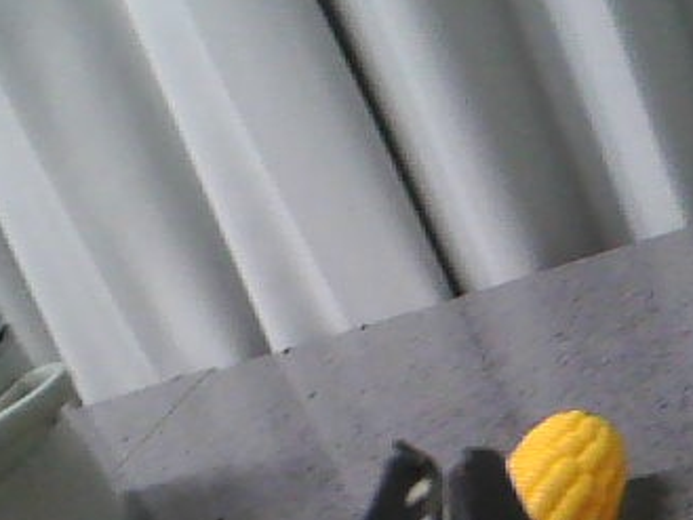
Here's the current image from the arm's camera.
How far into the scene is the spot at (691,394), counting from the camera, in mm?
450 mm.
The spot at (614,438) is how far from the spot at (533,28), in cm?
38.0 cm or so.
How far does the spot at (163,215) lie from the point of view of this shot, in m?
Estimated at 0.790 m.
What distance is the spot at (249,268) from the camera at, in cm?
76.9 cm.
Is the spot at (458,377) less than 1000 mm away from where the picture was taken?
Yes.
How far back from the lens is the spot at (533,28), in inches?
About 26.9 in from the camera.
